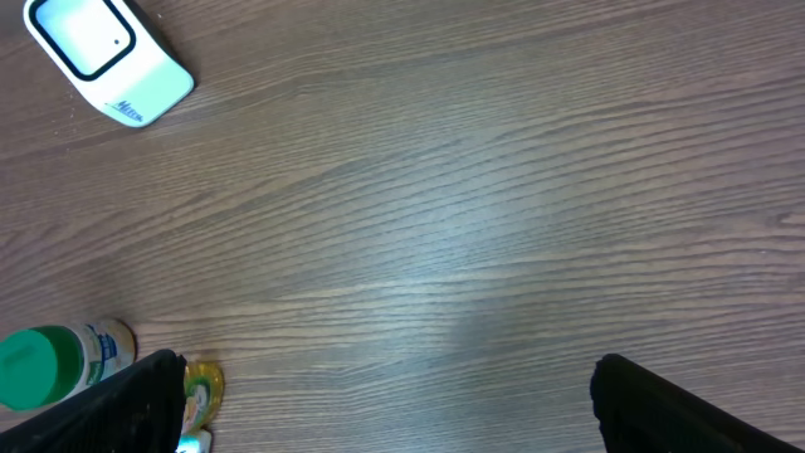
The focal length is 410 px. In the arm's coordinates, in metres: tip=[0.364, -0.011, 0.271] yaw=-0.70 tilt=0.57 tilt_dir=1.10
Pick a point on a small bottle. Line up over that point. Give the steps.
Small bottle: pixel (59, 359)
Where the gripper would land: (445, 300)
Gap right in the picture: about -0.317 m
Gap up in the picture: about -0.050 m
Picture right, in the arm's axes = (cos(yaw), sin(yaw)) = (cos(-0.70), sin(-0.70)) = (0.765, -0.644)
Picture up, in the arm's axes = (-sin(yaw), cos(yaw)) = (0.644, 0.765)
Move = gap right * picture right + gap up * picture up = -0.317 * (0.765, -0.644) + (-0.050) * (0.644, 0.765) = (-0.275, 0.166) m
New position = tip + move = (0.364, -0.011) + (-0.275, 0.166) = (0.089, 0.155) m
Length of the move = sqrt((-0.275)^2 + 0.166^2) = 0.321 m
Lined up to begin with (within 0.02 m)? 0.321 >= 0.02, so no
